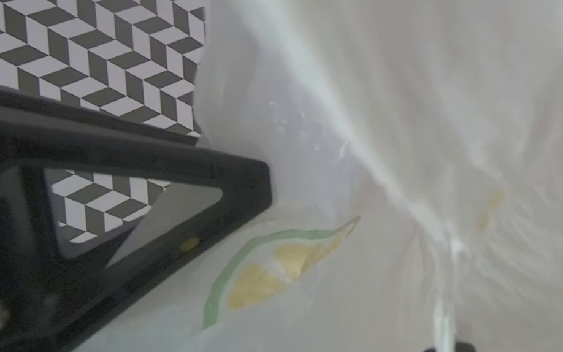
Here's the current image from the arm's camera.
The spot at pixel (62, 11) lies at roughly 0.588 m from the camera.
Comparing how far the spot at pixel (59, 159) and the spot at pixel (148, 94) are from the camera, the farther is the spot at pixel (148, 94).
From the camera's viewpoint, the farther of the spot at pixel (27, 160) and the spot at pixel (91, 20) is the spot at pixel (91, 20).
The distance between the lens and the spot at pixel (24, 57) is 0.591 m.
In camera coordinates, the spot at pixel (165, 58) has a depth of 0.623 m.
